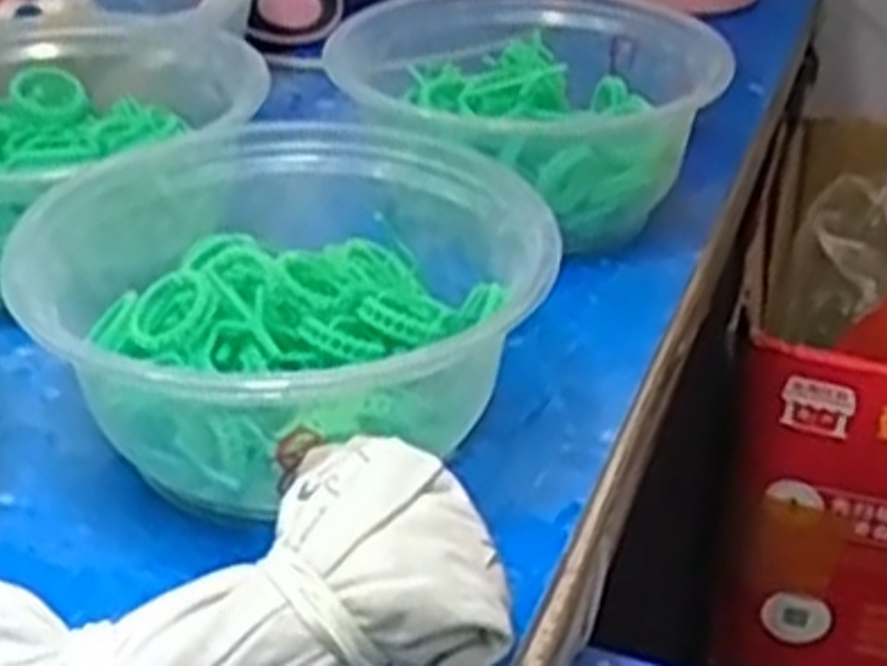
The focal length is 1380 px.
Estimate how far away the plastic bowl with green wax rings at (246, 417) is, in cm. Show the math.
Endpoints: (0, 270), (559, 270)
Actual size ≈ 15.1 cm
Apparent size = 559 − 0 = 559 px
Distance from the camera = focal length × actual size / apparent size = 1380 × 15.1 / 559 = 37.3 cm
